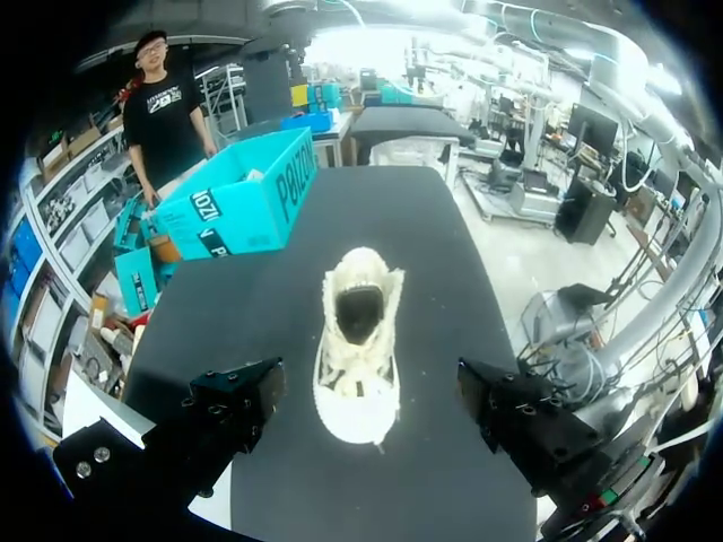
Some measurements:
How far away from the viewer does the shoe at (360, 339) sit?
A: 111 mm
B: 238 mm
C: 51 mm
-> B
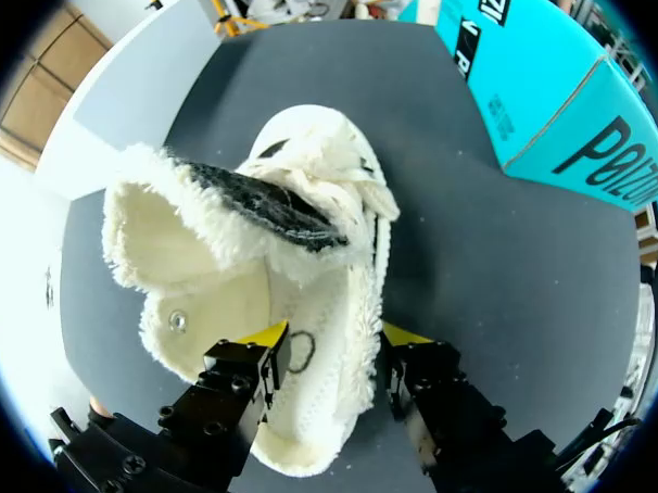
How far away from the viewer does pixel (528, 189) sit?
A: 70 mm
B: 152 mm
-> B
